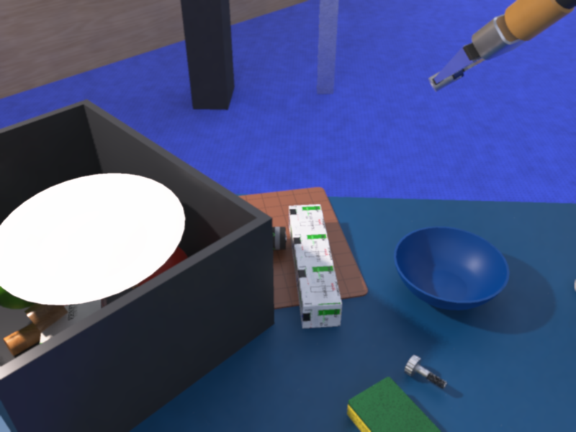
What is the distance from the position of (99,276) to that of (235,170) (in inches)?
79.49

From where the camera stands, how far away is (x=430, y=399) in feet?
2.032

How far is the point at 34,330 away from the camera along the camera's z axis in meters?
0.665

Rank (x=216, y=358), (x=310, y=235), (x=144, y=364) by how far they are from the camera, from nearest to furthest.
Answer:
(x=144, y=364), (x=216, y=358), (x=310, y=235)

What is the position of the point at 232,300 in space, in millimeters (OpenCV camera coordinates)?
(-61, 94, 617)

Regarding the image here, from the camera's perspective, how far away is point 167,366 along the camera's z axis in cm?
58.6

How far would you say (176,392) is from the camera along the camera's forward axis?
61.8 centimetres

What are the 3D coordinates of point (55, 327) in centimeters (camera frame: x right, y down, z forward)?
(-26.9, 12.9, 64.7)

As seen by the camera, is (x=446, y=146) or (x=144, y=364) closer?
(x=144, y=364)

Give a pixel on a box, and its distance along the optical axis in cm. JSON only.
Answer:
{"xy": [314, 268], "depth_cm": 72.4}

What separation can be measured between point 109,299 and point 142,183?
0.536ft

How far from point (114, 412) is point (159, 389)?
0.172ft

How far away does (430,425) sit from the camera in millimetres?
566

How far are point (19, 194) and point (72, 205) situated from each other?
0.169 meters

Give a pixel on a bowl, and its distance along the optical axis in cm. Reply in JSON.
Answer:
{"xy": [451, 267], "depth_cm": 78.0}

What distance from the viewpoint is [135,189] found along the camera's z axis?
2.287 ft

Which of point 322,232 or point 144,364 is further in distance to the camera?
point 322,232

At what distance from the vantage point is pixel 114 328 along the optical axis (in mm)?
504

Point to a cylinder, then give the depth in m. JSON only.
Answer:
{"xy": [22, 338], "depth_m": 0.656}

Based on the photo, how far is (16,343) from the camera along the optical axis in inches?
25.66
